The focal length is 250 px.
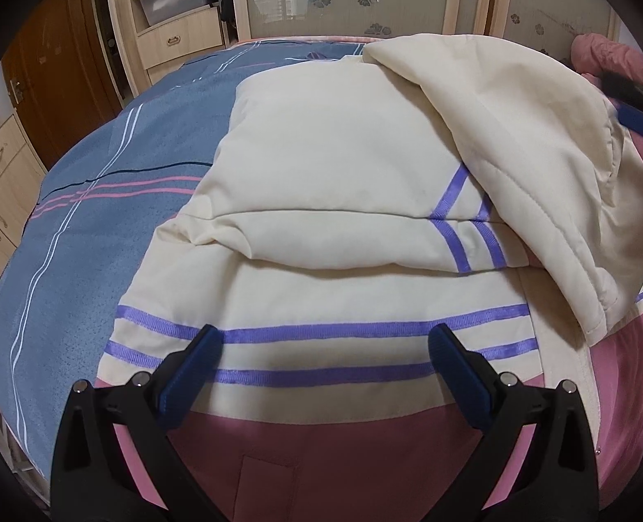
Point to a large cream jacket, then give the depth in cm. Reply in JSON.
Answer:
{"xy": [324, 190], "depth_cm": 10.4}

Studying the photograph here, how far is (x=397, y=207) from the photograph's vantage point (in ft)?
0.336

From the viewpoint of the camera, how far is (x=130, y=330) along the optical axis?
86mm

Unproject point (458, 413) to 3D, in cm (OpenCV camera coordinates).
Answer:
(5.6, 6.3, 8.0)

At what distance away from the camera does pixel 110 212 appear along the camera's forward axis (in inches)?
5.76

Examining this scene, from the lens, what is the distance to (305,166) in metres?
0.107

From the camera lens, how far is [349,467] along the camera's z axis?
0.072m

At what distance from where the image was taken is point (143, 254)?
0.407ft

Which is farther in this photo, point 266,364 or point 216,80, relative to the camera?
point 216,80

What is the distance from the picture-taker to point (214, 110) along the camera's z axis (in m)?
0.218

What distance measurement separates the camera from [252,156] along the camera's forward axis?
11.0cm

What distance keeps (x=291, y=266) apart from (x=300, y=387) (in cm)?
5.3

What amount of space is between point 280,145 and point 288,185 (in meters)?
0.024

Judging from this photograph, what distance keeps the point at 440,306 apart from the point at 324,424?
0.231 ft

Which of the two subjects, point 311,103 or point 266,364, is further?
point 311,103

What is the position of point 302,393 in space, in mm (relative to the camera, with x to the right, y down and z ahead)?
(-8, 51, 88)

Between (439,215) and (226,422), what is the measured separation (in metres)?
0.125

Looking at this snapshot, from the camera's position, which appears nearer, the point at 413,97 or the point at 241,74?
the point at 413,97

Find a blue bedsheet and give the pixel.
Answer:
[98,198]
